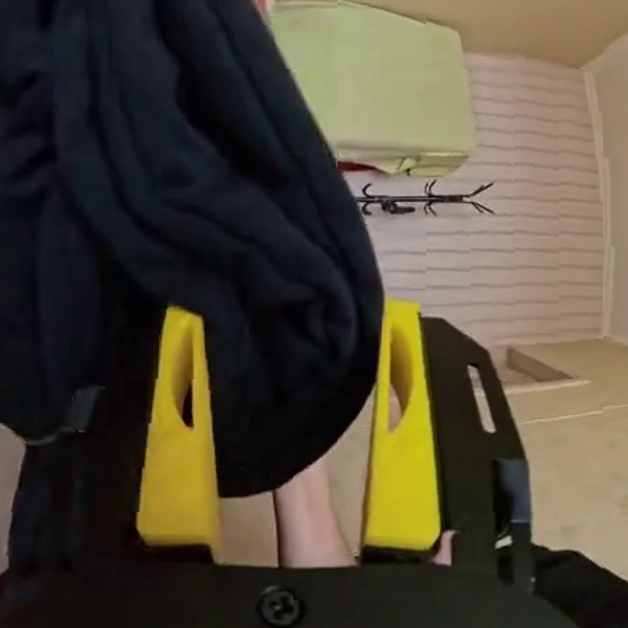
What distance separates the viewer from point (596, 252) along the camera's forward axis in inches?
104.81

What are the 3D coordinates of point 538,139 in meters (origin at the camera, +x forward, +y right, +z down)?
(2.487, 1.700, -1.297)

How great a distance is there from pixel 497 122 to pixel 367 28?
117.7 centimetres

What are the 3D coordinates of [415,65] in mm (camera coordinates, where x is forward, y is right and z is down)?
(2027, 623, -1483)

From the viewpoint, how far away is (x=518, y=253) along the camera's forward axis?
259.7 centimetres

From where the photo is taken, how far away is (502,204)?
2.54m

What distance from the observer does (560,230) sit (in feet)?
8.53

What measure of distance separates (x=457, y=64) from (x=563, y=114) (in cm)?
111.8

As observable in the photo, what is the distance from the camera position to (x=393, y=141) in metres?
2.08

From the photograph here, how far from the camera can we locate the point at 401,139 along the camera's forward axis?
82.26 inches

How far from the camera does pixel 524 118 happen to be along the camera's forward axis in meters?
2.46

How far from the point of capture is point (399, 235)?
8.304 feet

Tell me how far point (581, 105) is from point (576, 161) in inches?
19.86

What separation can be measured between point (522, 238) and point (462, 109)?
3.372ft

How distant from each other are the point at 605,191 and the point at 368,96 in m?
2.17

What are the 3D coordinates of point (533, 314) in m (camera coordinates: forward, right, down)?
(2.685, 1.650, 0.013)

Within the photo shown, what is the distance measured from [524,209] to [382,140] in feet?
4.14

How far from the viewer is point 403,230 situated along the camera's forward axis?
2527 mm
